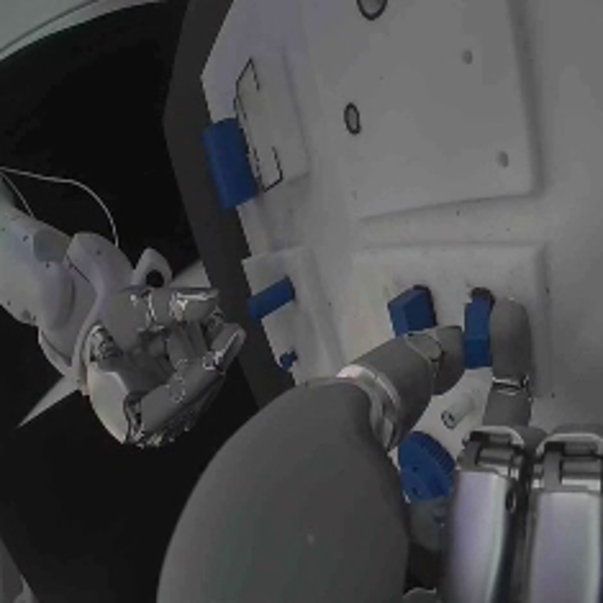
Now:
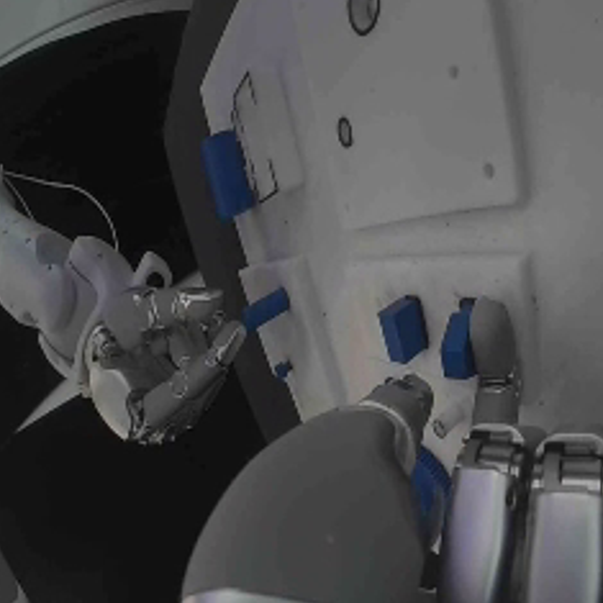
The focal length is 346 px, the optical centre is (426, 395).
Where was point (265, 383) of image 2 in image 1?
[269, 374]
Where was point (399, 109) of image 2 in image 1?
[409, 95]
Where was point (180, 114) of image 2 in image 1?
[181, 103]
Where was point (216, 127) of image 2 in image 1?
[218, 115]
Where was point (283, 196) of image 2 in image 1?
[288, 184]
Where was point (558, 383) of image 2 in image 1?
[570, 375]
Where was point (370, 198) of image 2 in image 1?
[379, 187]
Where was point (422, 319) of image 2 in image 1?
[432, 310]
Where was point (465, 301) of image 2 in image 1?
[477, 291]
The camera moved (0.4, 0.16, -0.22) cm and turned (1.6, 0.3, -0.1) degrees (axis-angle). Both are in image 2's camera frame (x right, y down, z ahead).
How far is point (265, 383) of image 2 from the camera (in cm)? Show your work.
Match in image 1: (269, 374)
Lens distortion: too large to triangulate
Depth ~ 52.4 cm
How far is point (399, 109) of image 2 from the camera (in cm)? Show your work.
Match in image 1: (409, 95)
Lens distortion: too large to triangulate
Depth ~ 12.4 cm
